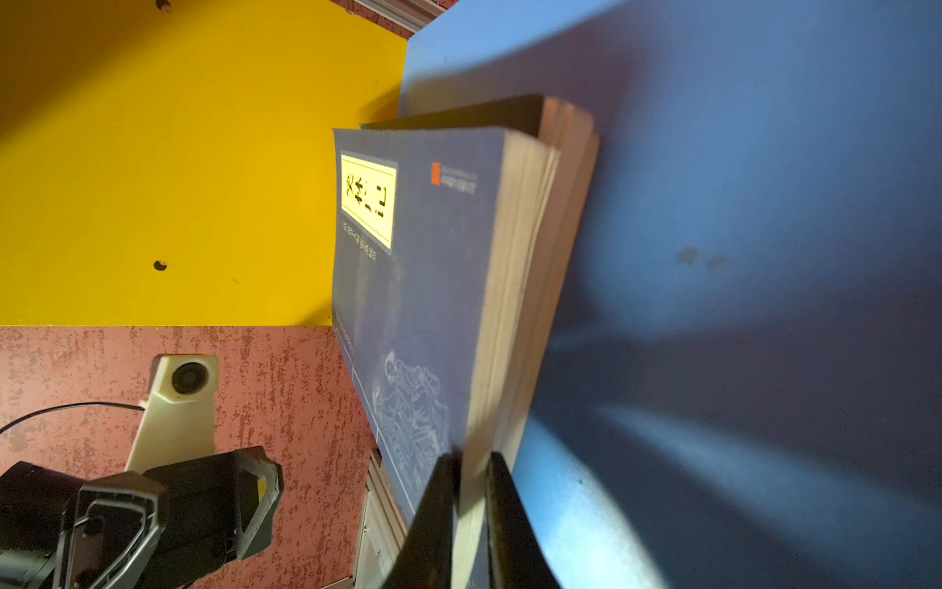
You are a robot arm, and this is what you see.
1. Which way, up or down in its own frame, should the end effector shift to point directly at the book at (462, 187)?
up
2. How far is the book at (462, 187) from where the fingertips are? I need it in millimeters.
75 mm
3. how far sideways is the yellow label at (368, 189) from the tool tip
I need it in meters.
0.047 m left
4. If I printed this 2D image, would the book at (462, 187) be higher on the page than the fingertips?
yes
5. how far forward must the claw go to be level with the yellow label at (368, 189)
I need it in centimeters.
10.8 cm
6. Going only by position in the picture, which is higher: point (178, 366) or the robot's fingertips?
point (178, 366)
